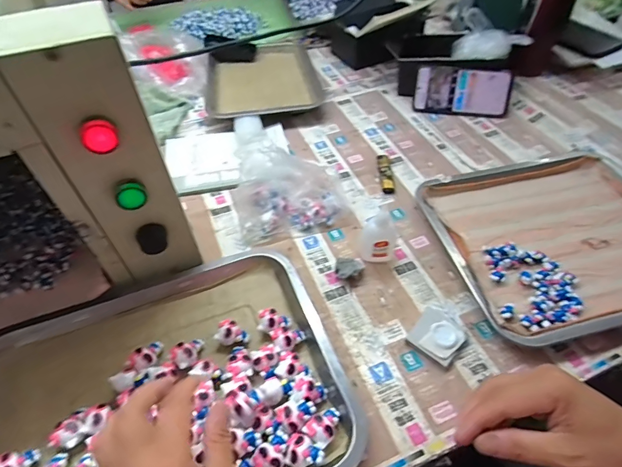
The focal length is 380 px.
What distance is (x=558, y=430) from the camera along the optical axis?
0.894ft

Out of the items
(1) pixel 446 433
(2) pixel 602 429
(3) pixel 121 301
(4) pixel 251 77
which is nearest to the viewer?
(2) pixel 602 429

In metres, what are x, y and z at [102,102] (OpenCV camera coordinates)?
(-0.166, -0.104, 0.305)

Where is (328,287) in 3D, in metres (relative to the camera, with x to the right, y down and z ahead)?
(0.022, 0.066, 0.467)

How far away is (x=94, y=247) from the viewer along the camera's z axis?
39.9 centimetres

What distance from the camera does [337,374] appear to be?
0.377 m

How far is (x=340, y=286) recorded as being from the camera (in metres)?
0.466

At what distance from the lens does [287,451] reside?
0.336 m

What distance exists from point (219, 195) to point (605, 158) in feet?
1.828

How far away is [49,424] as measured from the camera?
362 millimetres

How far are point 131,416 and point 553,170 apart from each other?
23.99 inches

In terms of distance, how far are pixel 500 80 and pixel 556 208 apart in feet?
0.738

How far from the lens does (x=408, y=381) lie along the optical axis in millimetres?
388

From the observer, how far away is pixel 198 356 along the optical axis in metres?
0.402

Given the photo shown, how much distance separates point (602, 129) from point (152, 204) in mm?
630

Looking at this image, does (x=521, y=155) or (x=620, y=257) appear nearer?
(x=620, y=257)

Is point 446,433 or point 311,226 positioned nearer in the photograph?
point 446,433

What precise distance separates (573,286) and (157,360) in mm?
464

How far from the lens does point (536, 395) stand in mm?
275

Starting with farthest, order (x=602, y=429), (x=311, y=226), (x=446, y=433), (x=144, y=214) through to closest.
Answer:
1. (x=311, y=226)
2. (x=144, y=214)
3. (x=446, y=433)
4. (x=602, y=429)

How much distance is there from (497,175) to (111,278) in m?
0.530

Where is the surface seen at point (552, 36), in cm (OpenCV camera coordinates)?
(37.9, -30.8, 60.2)

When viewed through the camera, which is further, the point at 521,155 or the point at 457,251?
the point at 521,155
